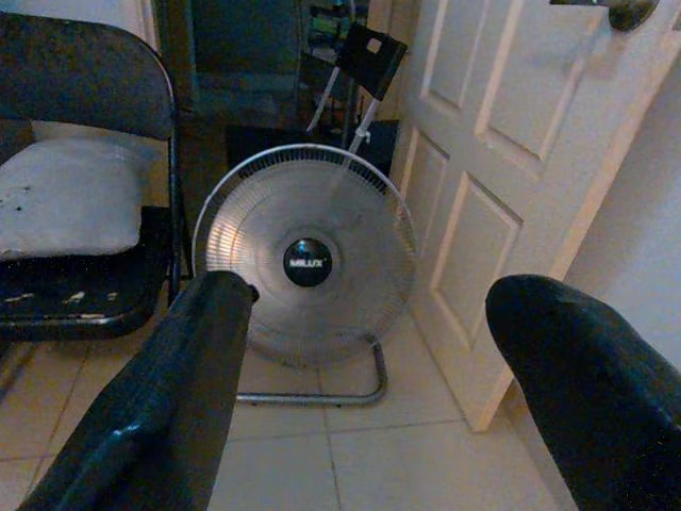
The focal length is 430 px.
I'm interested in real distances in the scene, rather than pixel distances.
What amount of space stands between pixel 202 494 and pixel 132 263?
0.726 metres

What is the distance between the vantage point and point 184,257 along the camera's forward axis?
0.836 m

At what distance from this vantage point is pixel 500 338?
100 millimetres

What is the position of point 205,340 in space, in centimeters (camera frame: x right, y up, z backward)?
(-2.3, -1.5, -7.4)

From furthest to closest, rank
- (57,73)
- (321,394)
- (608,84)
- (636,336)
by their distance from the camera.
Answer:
1. (321,394)
2. (57,73)
3. (608,84)
4. (636,336)

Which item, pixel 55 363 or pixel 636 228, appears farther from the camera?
pixel 55 363

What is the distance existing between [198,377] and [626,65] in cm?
66.8

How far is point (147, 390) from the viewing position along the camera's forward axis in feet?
0.198

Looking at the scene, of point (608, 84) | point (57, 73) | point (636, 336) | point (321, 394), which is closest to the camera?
point (636, 336)

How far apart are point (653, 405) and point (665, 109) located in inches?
27.97

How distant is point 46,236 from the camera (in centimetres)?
65.1

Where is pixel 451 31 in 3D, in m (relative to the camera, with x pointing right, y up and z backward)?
(0.248, 0.494, -0.965)

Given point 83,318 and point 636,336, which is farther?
point 83,318

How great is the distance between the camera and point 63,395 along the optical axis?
0.895 meters

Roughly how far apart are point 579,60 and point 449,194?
1.325 feet

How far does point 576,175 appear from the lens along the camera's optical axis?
0.631 metres

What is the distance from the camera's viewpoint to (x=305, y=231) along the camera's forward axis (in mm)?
813

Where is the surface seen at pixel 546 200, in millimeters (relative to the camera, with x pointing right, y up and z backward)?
(328, 82, -688)

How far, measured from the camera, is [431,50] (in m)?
1.052

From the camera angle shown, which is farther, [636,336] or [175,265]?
[175,265]

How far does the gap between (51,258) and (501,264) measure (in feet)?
2.560

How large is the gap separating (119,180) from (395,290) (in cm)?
54.2

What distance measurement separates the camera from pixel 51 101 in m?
0.748
